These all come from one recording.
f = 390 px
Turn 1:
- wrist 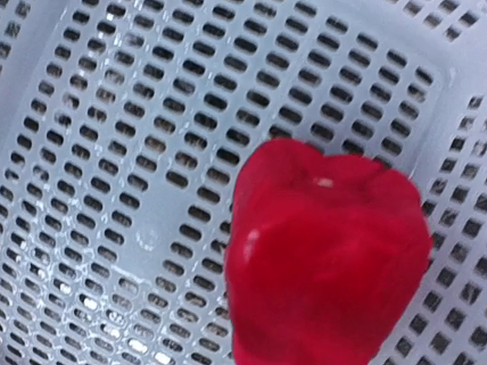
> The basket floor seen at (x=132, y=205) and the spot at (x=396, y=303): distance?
0.120 meters.
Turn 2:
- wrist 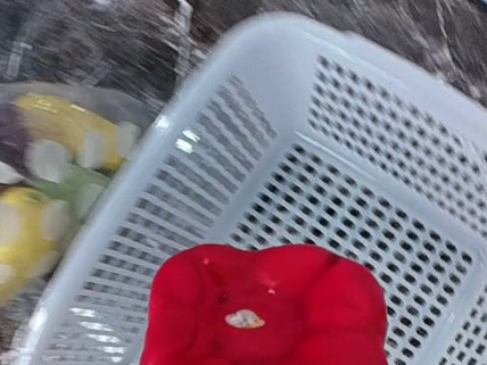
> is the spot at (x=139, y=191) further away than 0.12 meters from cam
Yep.
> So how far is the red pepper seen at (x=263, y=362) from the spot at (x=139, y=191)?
0.165 meters.
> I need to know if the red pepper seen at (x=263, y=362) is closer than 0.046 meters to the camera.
Nope.
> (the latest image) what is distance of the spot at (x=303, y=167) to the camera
0.303 meters.
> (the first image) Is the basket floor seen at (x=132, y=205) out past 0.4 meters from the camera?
Nope.
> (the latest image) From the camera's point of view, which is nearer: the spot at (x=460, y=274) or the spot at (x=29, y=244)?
The spot at (x=29, y=244).
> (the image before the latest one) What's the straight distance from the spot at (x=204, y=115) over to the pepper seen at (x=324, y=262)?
0.091 meters.
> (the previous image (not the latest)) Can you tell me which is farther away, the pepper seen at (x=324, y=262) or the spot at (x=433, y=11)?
The spot at (x=433, y=11).
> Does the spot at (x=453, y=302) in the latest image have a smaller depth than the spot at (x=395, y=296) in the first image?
Nope.
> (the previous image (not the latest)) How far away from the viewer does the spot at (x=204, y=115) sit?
0.168 meters.
